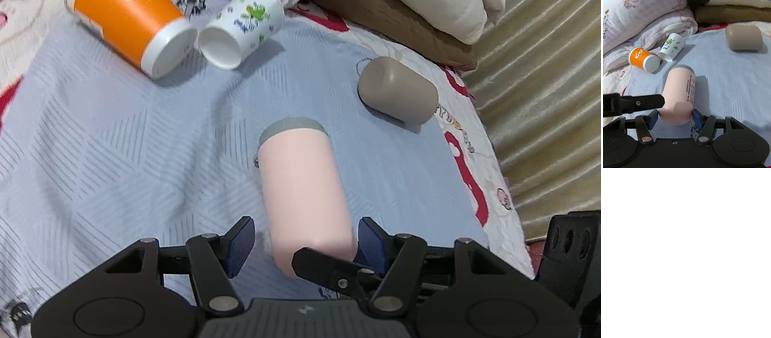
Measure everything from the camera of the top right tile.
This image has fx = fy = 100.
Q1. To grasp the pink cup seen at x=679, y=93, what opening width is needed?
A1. 0.050m

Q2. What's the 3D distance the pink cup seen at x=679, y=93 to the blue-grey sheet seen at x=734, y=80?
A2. 0.138m

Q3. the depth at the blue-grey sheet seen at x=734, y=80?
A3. 0.186m

